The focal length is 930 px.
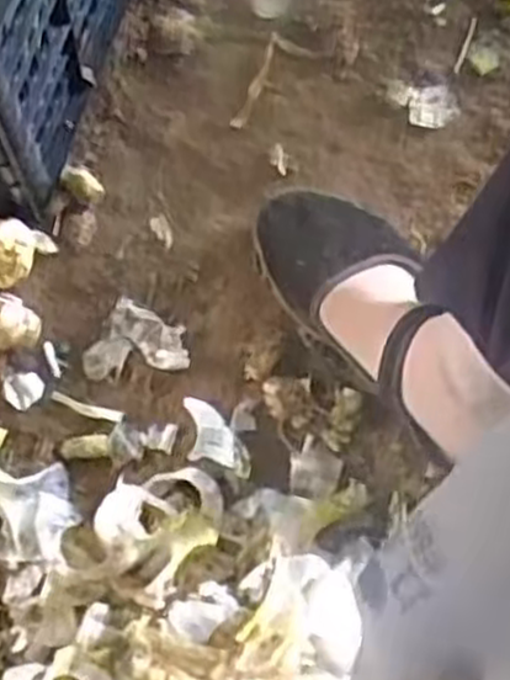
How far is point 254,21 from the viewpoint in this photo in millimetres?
678

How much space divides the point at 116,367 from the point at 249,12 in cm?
27.9

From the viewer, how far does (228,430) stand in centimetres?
61.3

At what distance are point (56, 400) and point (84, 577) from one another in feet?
0.40

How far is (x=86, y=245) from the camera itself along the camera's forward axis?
64.3 centimetres

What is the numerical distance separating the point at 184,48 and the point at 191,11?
3.1cm

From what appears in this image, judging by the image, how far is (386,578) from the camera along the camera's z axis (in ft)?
1.01

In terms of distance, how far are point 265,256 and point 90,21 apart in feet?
0.67

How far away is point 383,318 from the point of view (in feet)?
1.85

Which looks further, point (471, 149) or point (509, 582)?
point (471, 149)

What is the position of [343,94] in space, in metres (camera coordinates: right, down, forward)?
(0.063, -0.176, 0.668)

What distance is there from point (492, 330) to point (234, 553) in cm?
22.1

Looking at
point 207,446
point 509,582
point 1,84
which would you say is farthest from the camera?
point 207,446

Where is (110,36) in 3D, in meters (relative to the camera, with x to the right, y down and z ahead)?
(-0.106, -0.222, 0.668)

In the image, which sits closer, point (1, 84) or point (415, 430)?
point (1, 84)

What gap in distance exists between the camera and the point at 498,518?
286 millimetres

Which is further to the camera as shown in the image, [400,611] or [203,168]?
[203,168]

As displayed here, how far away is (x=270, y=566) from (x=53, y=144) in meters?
0.32

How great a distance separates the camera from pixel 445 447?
1.835 ft

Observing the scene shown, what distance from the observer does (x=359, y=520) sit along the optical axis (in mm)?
620

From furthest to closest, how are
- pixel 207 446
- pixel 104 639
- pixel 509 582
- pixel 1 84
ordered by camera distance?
pixel 207 446, pixel 104 639, pixel 1 84, pixel 509 582

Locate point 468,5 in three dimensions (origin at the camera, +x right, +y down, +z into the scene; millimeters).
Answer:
(155, -244, 686)

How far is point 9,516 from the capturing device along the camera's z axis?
0.60 m
